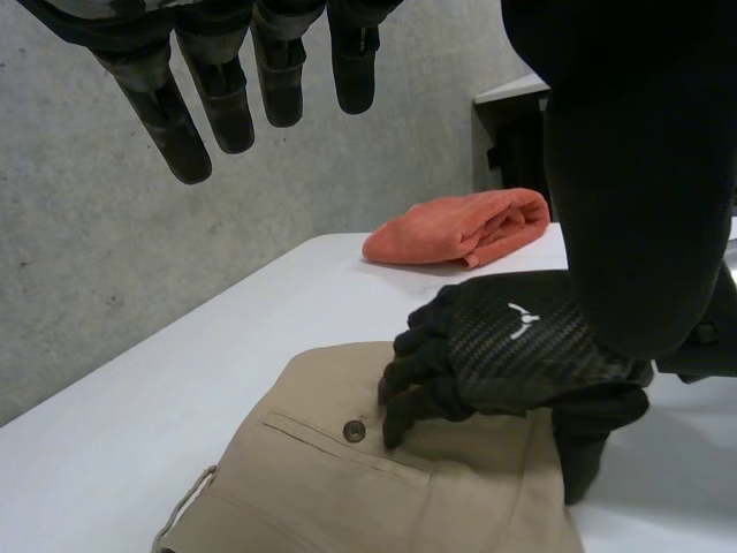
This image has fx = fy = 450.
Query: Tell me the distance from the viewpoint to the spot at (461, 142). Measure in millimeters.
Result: 1577
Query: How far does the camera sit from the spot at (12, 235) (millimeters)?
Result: 549
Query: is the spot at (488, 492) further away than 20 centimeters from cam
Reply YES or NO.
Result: YES.
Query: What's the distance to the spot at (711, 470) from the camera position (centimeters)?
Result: 26.7
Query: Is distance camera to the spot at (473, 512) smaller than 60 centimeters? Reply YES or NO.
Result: YES.
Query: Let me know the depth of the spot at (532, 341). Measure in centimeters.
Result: 21.9
